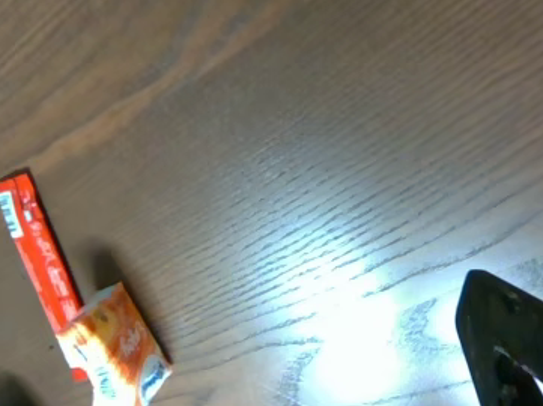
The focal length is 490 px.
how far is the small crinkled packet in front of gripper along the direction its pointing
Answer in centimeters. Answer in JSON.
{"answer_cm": 14.6}

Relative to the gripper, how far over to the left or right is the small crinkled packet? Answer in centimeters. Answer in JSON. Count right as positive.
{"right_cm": -5.8}

